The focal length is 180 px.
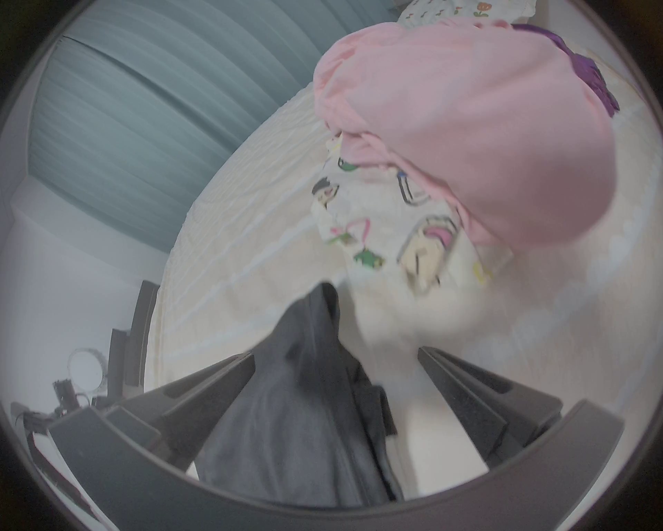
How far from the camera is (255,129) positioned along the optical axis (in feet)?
3.300

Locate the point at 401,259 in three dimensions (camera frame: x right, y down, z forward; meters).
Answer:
(0.030, -0.003, 0.073)

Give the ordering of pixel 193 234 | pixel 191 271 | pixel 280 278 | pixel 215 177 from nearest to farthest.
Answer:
pixel 280 278 → pixel 191 271 → pixel 193 234 → pixel 215 177

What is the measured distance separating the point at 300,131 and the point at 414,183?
1.102 ft

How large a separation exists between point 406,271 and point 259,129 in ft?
3.155

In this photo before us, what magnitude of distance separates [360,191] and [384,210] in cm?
2.5

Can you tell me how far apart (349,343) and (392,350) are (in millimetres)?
28

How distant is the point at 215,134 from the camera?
3.129 feet

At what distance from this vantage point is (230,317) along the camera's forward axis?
20.3 centimetres

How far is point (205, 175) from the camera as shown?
120.3 cm

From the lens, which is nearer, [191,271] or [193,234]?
[191,271]

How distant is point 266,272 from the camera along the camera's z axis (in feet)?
0.620

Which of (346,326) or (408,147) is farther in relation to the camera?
(346,326)

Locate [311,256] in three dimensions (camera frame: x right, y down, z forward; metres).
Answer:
(-0.017, -0.008, 0.158)

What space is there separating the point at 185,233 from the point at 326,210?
38.04 inches

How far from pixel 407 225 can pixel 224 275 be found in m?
0.268

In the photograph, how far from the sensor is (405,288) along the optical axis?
0.336 feet

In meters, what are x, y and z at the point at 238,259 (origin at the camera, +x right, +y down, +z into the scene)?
(-0.135, -0.009, 0.243)

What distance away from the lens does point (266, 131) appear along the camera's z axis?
543mm

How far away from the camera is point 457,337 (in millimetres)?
77

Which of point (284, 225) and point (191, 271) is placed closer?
point (284, 225)

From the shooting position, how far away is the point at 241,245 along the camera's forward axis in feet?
0.827

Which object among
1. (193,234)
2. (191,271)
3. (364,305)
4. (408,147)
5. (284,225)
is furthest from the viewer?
(193,234)
